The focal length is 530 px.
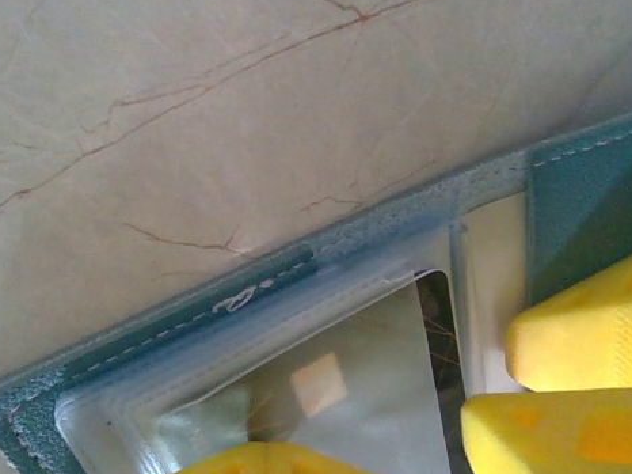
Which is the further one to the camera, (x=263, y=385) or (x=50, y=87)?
(x=263, y=385)

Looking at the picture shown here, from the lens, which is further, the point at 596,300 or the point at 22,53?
the point at 596,300

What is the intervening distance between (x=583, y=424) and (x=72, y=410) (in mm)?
75

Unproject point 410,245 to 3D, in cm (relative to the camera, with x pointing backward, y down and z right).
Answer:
(-9.7, 0.2, 1.7)

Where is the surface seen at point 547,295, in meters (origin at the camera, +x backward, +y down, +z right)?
(-0.117, 0.013, 0.049)

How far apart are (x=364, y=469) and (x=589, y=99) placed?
8.5 centimetres

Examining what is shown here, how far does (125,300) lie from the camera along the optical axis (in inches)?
3.14

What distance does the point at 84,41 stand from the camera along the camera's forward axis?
0.064 metres

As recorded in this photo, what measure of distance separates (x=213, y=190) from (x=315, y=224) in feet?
0.064

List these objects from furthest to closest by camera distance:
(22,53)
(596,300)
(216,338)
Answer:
1. (596,300)
2. (216,338)
3. (22,53)

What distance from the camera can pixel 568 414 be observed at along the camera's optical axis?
3.13 inches

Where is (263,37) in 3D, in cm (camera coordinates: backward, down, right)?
(-7.5, -2.7, -0.7)

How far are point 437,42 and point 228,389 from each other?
0.065 metres

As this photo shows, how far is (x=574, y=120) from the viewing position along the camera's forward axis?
0.108 metres

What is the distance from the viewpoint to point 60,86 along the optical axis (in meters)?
0.065

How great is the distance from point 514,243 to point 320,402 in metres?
0.049

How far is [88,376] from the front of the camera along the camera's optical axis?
7.8 cm

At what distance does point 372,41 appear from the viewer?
0.270 feet

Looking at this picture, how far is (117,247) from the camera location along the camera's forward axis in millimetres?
76

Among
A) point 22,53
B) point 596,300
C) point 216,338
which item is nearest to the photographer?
point 22,53

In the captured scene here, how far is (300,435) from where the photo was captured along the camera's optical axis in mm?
96

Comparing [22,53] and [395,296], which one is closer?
[22,53]

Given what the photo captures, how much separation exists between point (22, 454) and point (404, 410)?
0.233 ft
